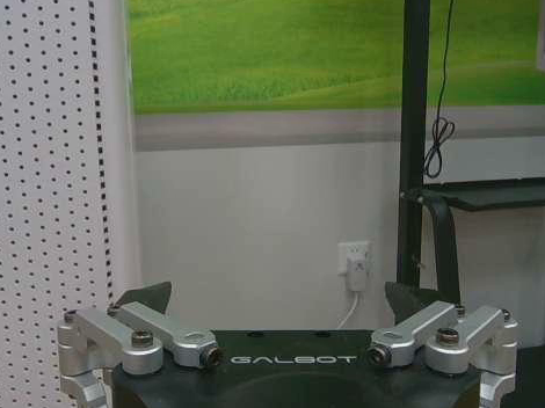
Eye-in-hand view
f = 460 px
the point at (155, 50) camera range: 100.1 cm.
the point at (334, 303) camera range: 121.0 cm.
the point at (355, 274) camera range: 117.7 cm.
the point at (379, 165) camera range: 116.8 cm.
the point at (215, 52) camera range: 103.0 cm.
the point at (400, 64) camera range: 113.2 cm.
